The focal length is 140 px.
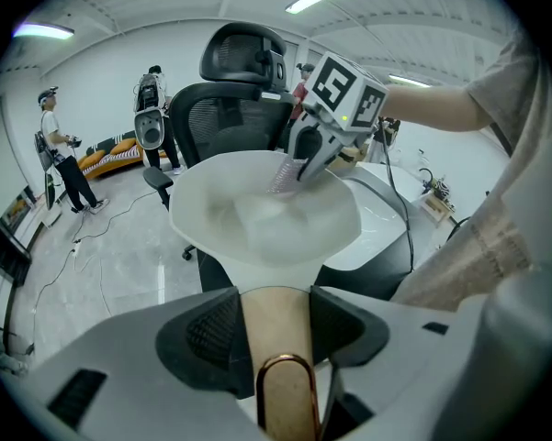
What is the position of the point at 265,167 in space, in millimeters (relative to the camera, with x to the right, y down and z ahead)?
(-25, -132, 328)

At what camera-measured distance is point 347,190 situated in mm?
242

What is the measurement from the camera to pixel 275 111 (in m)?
0.440

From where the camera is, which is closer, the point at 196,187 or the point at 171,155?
the point at 196,187

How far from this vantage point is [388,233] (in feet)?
1.090

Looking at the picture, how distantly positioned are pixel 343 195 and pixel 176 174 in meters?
2.335

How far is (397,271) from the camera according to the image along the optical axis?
0.766ft

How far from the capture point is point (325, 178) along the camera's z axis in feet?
0.900

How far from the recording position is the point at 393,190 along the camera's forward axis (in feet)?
1.763

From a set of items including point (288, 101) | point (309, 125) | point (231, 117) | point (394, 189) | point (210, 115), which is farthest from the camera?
point (394, 189)

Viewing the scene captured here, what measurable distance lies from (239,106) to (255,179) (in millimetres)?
222

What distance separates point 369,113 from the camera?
0.123 m

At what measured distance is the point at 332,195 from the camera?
0.846 ft

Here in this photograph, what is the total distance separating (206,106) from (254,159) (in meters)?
0.177

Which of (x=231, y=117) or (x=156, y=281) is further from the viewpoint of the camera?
(x=156, y=281)

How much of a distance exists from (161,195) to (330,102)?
70.4 cm

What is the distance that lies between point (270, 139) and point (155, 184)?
53.7 centimetres

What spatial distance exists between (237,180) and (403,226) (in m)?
0.523

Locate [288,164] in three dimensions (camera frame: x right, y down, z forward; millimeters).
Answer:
(22, -97, 227)

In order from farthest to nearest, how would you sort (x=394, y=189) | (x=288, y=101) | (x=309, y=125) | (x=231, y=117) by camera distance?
(x=394, y=189) → (x=288, y=101) → (x=231, y=117) → (x=309, y=125)

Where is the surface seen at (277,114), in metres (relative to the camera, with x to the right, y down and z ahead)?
(0.008, -0.421, 0.466)

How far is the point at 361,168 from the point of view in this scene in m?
0.659

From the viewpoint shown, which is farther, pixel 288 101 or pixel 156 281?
pixel 156 281
